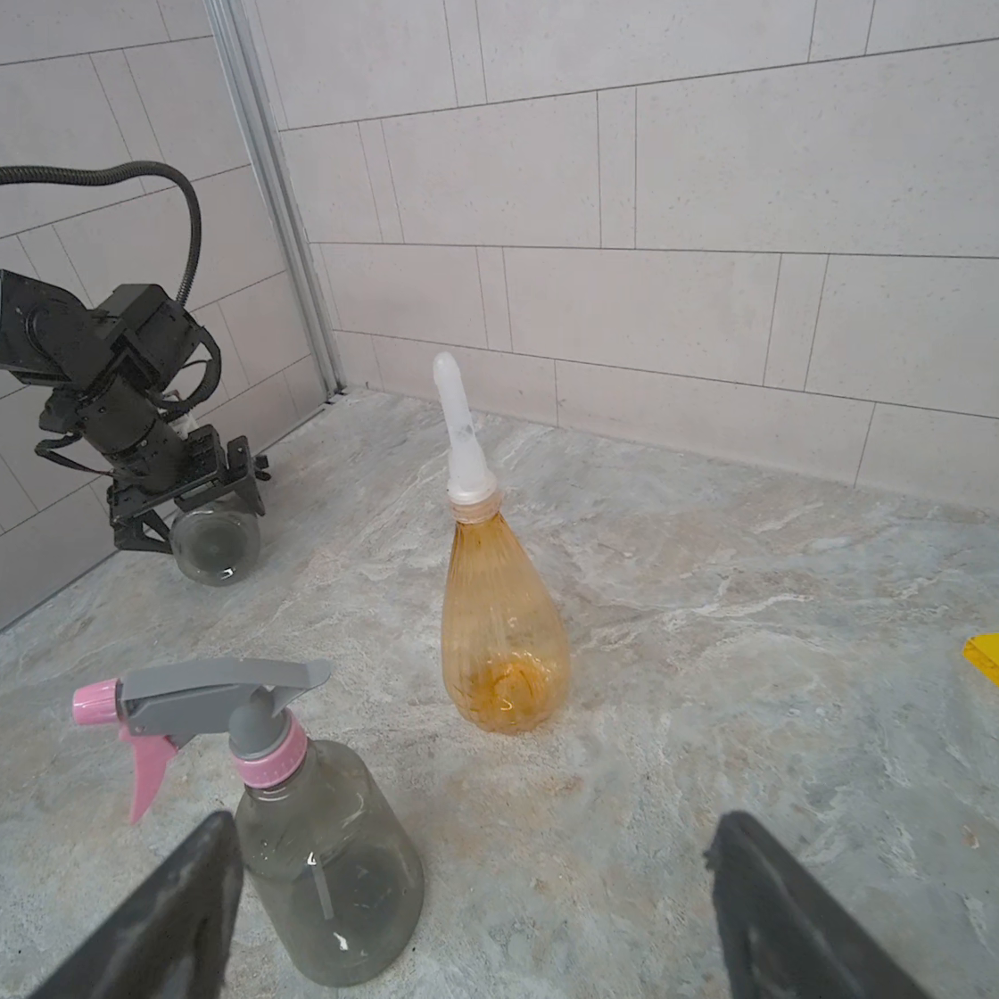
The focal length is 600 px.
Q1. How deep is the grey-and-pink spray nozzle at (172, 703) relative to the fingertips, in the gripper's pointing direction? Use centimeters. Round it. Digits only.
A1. 11

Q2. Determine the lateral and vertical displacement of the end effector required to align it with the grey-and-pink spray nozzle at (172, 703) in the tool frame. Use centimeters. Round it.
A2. 12 to the left, then 9 down

